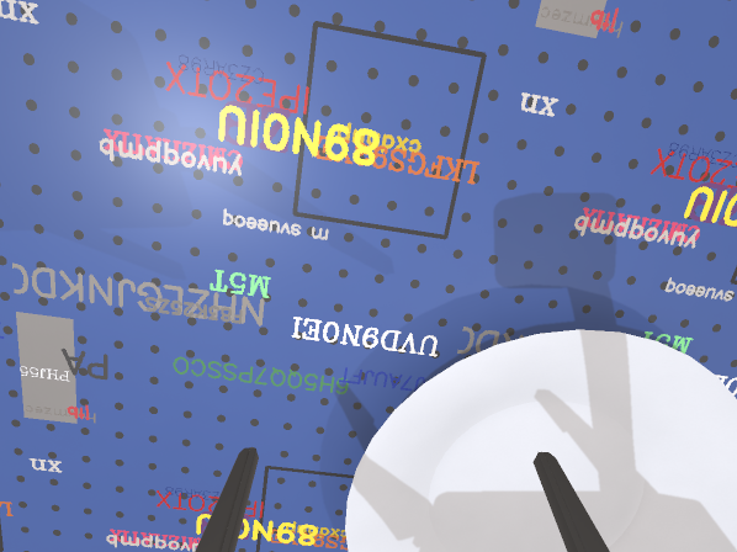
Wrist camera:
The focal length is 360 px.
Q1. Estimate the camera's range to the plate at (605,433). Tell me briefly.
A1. The estimated depth of the plate at (605,433) from the camera is 179 millimetres.

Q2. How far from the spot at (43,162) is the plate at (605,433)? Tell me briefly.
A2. The spot at (43,162) lies at a distance from the plate at (605,433) of about 280 millimetres.

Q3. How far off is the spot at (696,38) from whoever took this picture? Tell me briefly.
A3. Relative to the camera, the spot at (696,38) sits at a depth of 142 millimetres.

